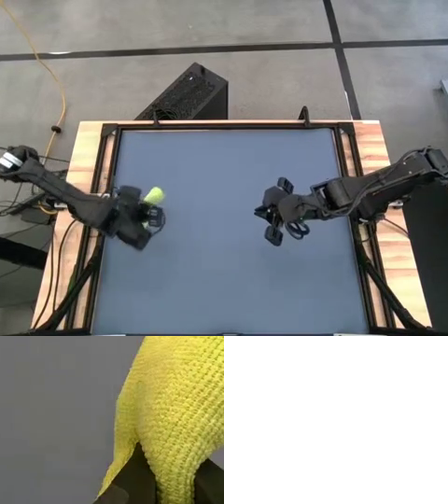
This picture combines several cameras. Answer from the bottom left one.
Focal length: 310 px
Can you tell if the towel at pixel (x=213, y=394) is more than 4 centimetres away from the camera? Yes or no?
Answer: Yes
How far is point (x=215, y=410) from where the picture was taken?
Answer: ~8.0 centimetres
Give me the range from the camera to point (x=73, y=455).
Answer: ~20.2 centimetres
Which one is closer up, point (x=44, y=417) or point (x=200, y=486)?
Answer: Point (x=200, y=486)
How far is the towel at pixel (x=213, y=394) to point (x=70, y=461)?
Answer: ~13.6 centimetres
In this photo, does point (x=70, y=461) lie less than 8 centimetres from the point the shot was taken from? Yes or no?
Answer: No
